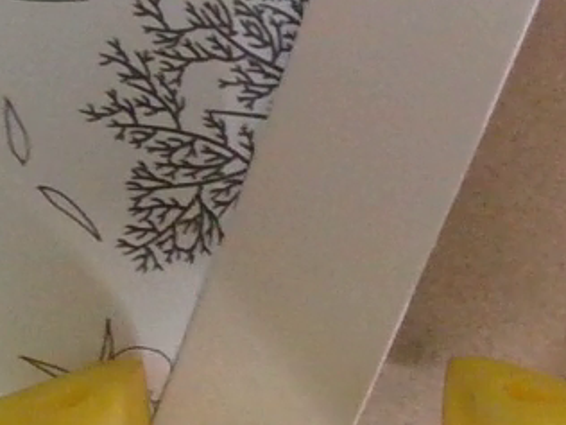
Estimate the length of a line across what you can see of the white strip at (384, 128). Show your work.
True size: about 2.5 cm
Edges: (283, 88), (468, 162)
Apparent size = sqrt((468 - 283)^2 + (162 - 88)^2) = 199 px
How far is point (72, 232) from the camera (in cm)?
8.9
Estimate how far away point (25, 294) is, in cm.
8.9
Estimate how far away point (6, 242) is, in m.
0.09
